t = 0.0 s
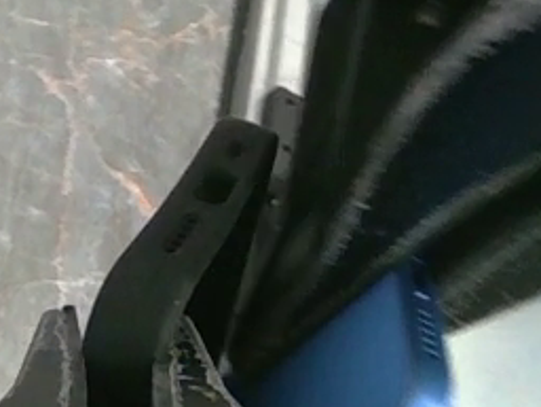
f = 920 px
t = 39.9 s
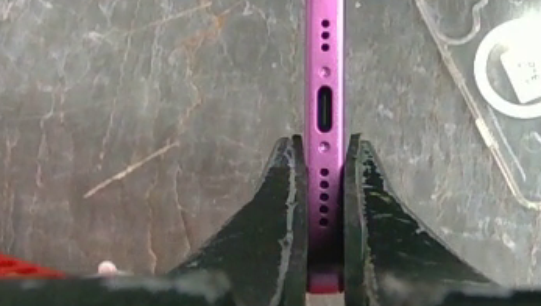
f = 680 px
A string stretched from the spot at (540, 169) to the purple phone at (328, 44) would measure 29.4 cm.
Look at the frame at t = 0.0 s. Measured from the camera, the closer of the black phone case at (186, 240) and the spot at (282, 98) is the black phone case at (186, 240).
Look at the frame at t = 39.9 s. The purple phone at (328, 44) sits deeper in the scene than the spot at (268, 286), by 5.0 cm.
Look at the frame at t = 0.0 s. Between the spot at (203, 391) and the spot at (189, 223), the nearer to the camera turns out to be the spot at (203, 391).
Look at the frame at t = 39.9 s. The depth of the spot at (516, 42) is 38.3 cm.
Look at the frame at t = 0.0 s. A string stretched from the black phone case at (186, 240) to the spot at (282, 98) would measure 48.8 cm.
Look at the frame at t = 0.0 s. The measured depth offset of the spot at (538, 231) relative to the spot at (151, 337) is 2.2 cm.
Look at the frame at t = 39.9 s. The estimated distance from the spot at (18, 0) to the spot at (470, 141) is 30.5 cm.
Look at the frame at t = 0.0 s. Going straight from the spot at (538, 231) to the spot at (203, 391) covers 5.8 cm.
